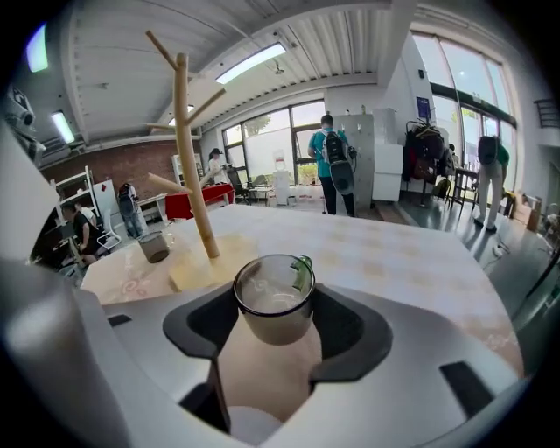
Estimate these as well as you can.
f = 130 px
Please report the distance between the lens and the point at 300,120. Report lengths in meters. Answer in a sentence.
It's 2.90 metres away.
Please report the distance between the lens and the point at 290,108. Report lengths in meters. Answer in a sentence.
It's 2.84 metres away.
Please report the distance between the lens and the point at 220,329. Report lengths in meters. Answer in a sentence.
It's 0.06 metres away.
